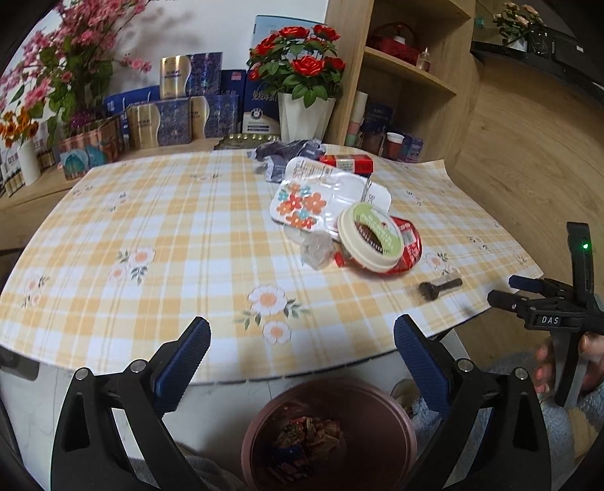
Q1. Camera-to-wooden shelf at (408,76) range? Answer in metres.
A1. 0.621 meters.

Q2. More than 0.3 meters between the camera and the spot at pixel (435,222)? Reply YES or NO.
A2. YES.

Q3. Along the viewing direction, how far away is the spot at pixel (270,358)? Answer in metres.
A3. 0.189 meters.

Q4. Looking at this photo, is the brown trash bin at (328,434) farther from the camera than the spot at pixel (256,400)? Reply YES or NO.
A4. NO.

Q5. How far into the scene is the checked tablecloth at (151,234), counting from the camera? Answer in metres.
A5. 0.279 meters.

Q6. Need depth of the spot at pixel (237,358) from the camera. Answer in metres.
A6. 0.183 meters.

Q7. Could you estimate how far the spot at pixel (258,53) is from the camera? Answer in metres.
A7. 0.450 meters.

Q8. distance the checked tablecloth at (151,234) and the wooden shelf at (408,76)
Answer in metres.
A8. 0.952 meters.

